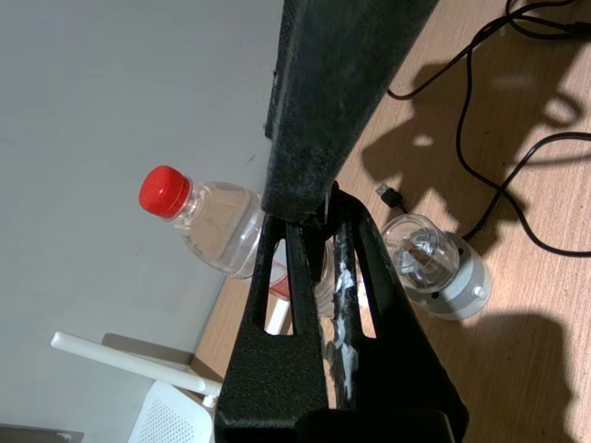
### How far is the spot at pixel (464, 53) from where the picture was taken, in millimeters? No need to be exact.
454

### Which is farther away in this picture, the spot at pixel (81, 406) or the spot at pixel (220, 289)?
spot at pixel (220, 289)

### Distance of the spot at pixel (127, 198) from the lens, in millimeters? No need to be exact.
441

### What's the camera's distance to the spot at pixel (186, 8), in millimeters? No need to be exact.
473

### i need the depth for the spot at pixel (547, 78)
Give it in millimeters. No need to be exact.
381

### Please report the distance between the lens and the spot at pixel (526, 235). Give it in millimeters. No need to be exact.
338

